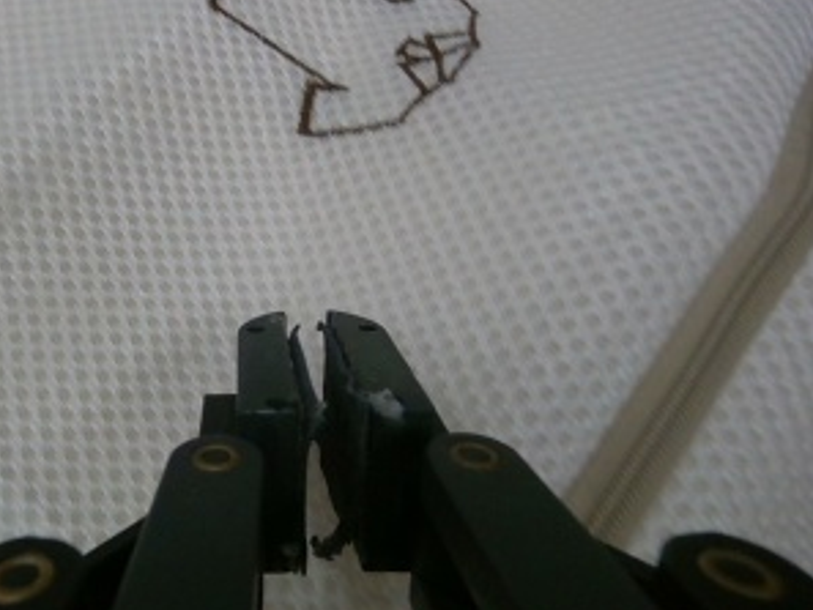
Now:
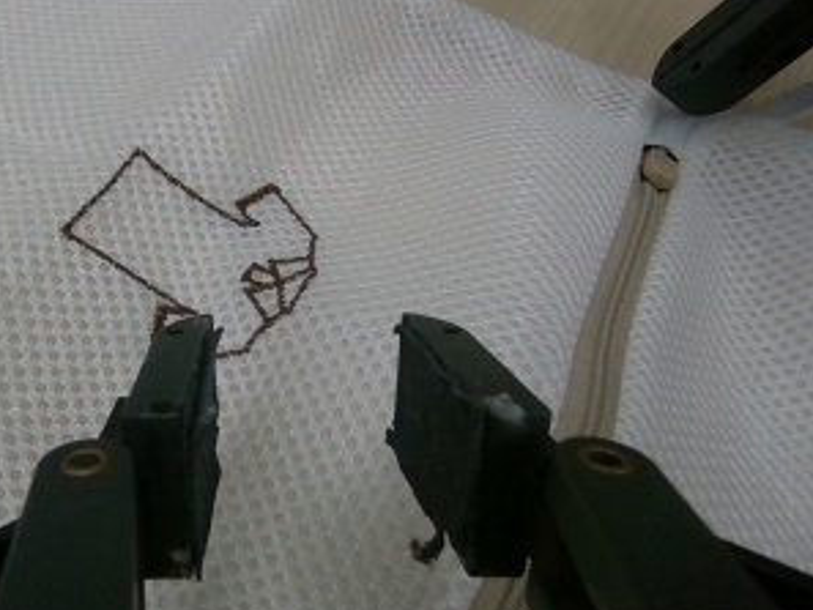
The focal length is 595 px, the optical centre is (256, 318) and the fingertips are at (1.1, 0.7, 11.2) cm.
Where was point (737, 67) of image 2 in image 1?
out of view
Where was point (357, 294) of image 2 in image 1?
[526, 64]
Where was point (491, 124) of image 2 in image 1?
out of view
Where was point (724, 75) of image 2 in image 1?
out of view
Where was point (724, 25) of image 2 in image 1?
out of view
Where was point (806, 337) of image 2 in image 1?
out of view
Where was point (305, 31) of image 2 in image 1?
out of view
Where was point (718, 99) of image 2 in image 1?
out of view
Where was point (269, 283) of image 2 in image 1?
[427, 56]
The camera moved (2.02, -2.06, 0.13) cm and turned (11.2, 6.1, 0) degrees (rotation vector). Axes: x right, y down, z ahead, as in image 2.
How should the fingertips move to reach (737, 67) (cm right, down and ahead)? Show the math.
Match in image 1: out of view, so can't triangulate
Estimated depth ≈ 17.8 cm
Right of the camera ≈ 14.6 cm
Down from the camera ≈ -7.6 cm
Offset = (right, down, depth) − fingertips = (14.6, -7.6, 17.8) − (1.1, 0.7, 11.2) = (13.5, -8.3, 6.6) cm
Would closing now pinch that exact spot? no
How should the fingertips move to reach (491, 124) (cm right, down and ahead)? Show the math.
Match in image 1: out of view, so can't triangulate
Estimated depth ≈ 19.7 cm
Right of the camera = (x − centre x) × depth / focal length = (491 − 256) × 19.7 / 595 = 7.8 cm
Down from the camera = (y − centre y) × depth / focal length = (124 − 318) × 19.7 / 595 = -6.4 cm
Offset = (right, down, depth) − fingertips = (7.8, -6.4, 19.7) − (1.1, 0.7, 11.2) = (6.7, -7.1, 8.5) cm
Would closing now pinch that exact spot? no
